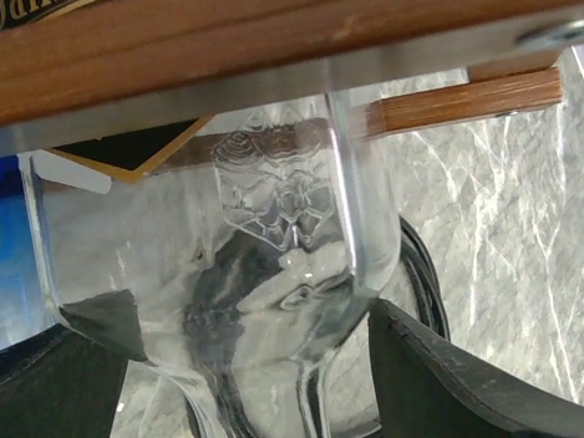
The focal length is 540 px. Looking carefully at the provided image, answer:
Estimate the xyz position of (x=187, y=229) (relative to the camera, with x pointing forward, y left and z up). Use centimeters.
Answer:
(8.7, 1.7, -0.2)

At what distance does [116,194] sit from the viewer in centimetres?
9.0

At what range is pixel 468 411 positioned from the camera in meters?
0.074

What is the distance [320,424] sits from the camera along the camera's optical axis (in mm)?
109

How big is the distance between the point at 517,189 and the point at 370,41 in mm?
359

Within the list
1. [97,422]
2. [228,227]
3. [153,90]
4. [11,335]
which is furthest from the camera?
[11,335]

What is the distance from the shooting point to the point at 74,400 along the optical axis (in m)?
0.103

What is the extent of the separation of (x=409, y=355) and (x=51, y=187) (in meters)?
0.073

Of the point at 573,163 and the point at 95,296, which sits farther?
the point at 573,163

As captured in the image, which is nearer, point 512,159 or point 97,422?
point 97,422

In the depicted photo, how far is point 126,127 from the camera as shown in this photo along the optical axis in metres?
0.061

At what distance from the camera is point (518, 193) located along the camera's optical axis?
14.68 inches

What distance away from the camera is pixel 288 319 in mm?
91

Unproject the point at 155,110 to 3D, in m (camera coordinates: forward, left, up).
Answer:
(0.055, 0.014, 0.011)

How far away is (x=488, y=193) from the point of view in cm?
36.0

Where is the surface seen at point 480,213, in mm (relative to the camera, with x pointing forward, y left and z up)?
(355, -122, 3)

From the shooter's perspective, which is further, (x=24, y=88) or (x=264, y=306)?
(x=264, y=306)

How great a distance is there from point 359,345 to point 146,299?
234mm

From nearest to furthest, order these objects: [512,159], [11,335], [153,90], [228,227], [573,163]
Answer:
[153,90], [228,227], [11,335], [512,159], [573,163]

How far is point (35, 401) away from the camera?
0.281 ft

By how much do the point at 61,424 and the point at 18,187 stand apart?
9.8 cm
